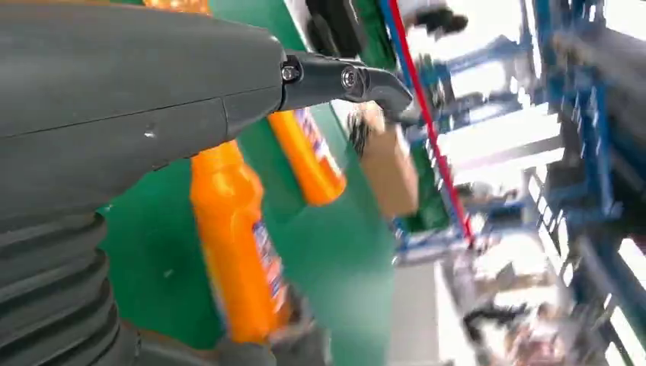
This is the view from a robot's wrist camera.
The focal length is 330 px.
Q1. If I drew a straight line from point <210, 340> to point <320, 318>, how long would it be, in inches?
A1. 9.6 in.

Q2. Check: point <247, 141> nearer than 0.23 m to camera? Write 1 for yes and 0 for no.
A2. 0

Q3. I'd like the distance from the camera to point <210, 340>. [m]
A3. 0.360 m.

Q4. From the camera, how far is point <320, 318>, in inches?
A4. 22.3 in.

